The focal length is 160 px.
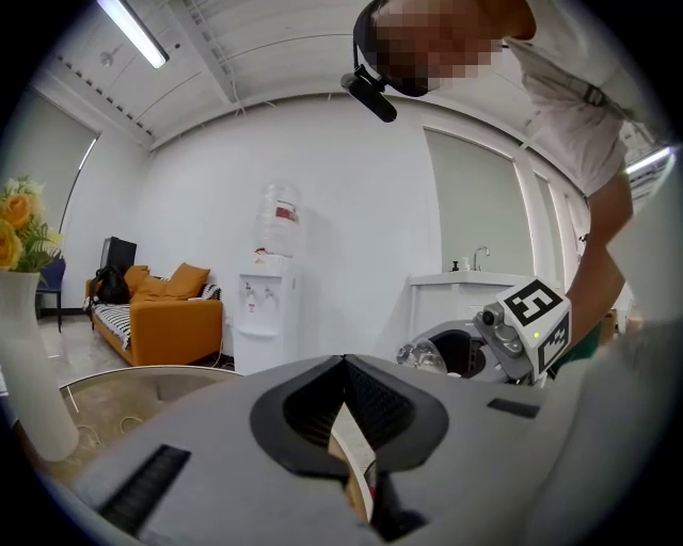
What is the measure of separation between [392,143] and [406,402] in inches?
69.32

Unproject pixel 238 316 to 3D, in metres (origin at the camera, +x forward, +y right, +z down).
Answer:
(0.776, -0.565, 0.233)

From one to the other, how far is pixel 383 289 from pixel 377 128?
5.026 ft

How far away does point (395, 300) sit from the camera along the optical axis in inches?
42.32

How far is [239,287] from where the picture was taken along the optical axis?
77.4 centimetres

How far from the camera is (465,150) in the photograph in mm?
1323

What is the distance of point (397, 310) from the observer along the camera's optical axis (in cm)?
106.8

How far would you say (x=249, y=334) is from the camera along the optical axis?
29.32 inches

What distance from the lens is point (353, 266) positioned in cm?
110.2

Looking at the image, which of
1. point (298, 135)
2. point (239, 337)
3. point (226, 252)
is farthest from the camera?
point (298, 135)

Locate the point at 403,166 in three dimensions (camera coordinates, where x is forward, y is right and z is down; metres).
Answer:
(1.179, 0.527, -0.915)

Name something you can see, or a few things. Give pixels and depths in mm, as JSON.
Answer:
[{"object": "trash bin", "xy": [448, 352], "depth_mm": 193}]

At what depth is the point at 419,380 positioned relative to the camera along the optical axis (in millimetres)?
61

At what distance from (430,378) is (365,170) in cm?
143.9

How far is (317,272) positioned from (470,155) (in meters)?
2.160

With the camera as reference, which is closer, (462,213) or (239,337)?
(239,337)

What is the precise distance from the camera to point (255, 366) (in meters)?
0.737

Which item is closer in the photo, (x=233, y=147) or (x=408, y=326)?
(x=408, y=326)
